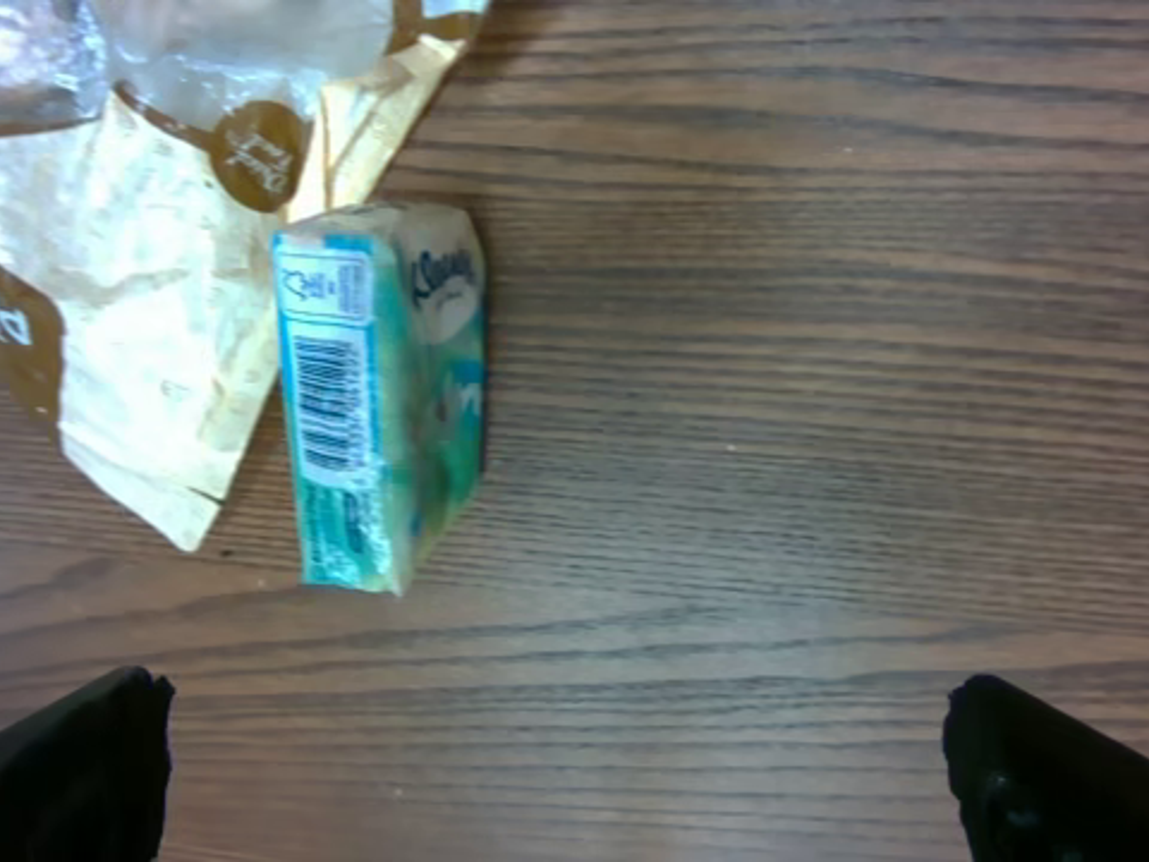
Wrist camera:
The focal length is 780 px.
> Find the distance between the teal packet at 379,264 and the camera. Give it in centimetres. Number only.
13.5
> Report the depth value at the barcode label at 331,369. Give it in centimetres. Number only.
14.2
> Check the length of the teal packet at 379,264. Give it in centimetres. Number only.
7.7
